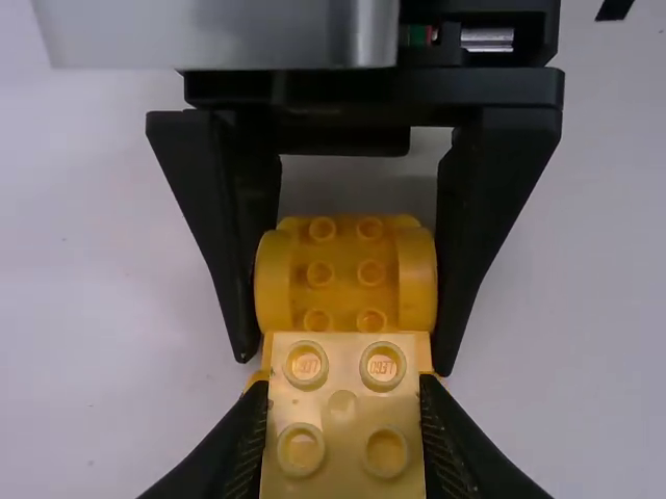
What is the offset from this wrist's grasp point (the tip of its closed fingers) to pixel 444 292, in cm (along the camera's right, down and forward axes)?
(2.8, -2.4, 1.6)

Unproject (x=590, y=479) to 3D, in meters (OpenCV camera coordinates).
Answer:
(0.075, 0.068, 0.121)

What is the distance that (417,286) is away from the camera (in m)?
0.105

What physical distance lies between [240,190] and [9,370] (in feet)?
0.374

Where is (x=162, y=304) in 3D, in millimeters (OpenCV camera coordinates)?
(-69, 19, 155)

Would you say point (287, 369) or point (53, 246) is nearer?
point (287, 369)

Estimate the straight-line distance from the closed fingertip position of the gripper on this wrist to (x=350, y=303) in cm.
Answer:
2.4

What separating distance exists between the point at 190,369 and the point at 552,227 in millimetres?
147

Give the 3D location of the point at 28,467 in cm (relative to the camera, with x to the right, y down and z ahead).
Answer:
(-10.3, 7.0, 13.2)

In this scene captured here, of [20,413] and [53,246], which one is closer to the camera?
[20,413]

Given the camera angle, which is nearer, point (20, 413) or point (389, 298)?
point (389, 298)

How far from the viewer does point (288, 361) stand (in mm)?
87

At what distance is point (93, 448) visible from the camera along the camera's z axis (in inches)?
5.26

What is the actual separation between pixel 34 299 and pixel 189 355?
70 mm

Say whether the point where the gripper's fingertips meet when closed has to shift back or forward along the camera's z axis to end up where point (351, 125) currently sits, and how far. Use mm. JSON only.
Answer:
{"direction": "forward", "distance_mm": 20}

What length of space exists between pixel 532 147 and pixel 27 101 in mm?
244

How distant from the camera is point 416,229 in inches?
4.40

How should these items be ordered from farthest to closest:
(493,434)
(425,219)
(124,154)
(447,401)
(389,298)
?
1. (124,154)
2. (425,219)
3. (493,434)
4. (389,298)
5. (447,401)

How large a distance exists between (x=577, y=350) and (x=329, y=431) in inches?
3.98

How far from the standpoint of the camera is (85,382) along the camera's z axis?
14.3cm

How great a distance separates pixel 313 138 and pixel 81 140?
5.04 inches

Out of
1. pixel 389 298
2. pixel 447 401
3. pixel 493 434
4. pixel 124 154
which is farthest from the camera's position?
pixel 124 154

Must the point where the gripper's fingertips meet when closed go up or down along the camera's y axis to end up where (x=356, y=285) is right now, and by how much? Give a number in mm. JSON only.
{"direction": "up", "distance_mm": 26}

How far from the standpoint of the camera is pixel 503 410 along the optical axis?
0.131 m

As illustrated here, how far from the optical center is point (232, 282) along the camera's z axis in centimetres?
11.7

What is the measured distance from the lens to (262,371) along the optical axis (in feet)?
0.296

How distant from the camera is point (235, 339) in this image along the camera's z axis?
12.5cm
